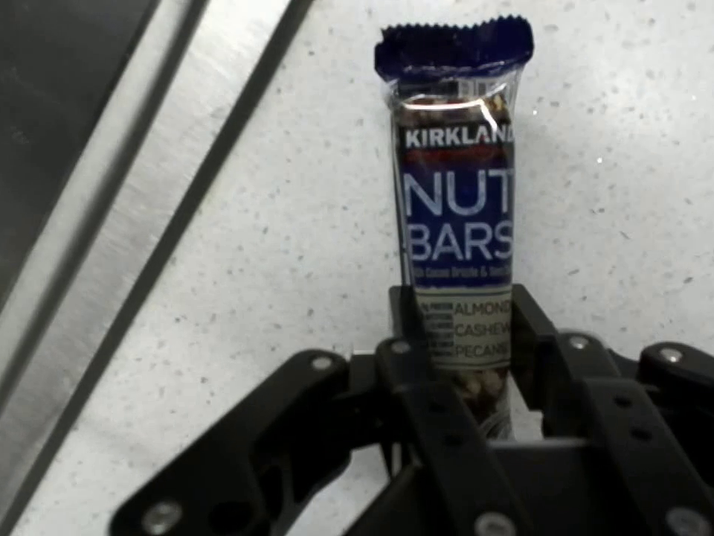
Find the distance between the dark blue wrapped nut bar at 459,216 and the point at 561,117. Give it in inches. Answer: 2.9 inches
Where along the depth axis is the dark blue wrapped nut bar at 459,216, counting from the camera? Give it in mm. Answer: 145 millimeters
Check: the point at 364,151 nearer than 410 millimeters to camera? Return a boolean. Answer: True
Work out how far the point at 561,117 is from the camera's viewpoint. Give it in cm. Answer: 18.8 centimeters
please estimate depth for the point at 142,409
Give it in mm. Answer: 231 millimeters
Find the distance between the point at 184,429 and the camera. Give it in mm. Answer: 231 millimeters
